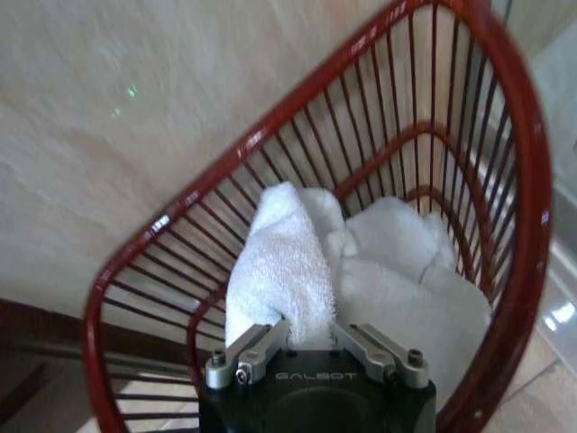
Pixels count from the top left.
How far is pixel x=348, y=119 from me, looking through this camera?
Approx. 11.8 inches.
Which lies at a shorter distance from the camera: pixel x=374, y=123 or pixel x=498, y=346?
Pixel x=498, y=346.
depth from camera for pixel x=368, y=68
Approx. 10.6 inches.
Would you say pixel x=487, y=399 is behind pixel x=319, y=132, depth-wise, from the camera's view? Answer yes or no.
No.
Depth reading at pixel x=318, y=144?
Approx. 12.1 inches.
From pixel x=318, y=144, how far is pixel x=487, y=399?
Approx. 8.5 inches.
